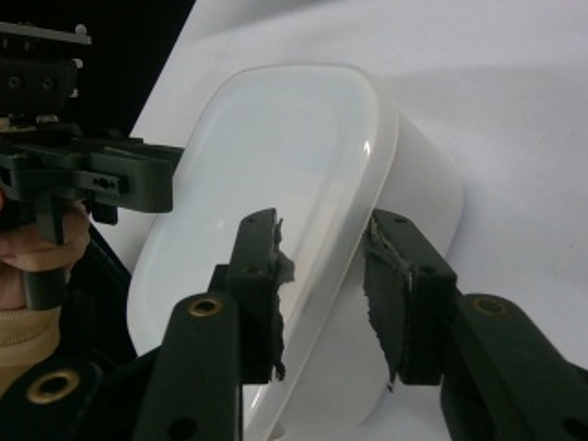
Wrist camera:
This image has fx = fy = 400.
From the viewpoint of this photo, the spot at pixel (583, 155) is 129 millimetres away.
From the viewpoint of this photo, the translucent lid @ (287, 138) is 137 millimetres away.
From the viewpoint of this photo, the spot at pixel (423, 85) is 186 millimetres away.
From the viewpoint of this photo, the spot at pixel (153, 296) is 168 millimetres away.
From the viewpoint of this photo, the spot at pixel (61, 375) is 55 millimetres away.
